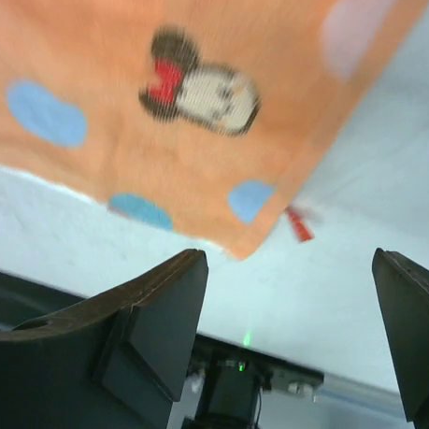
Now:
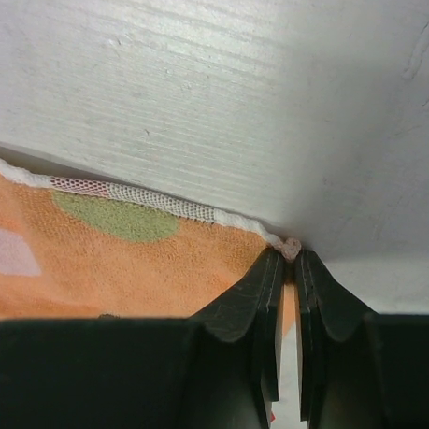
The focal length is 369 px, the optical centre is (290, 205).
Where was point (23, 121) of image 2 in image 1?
out of view
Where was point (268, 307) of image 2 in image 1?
on the gripper
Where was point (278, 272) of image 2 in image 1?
on the gripper
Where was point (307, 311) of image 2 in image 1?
on the gripper
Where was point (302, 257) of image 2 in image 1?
on the gripper
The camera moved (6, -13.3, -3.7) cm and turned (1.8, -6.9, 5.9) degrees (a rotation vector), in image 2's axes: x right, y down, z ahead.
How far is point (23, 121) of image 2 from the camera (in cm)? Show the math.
Same point in image 1: out of view, so can't triangulate
Depth by eye ≈ 12.0 cm
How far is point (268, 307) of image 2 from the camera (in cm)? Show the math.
Same point in image 1: it moves with the camera, so can't triangulate
Depth by eye ≈ 8.5 cm
